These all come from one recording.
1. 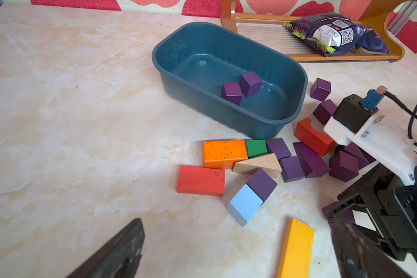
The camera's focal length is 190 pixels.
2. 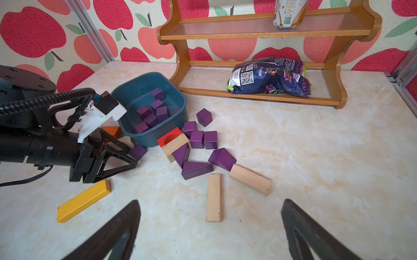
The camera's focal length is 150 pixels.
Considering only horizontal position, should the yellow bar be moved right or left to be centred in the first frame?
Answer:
left
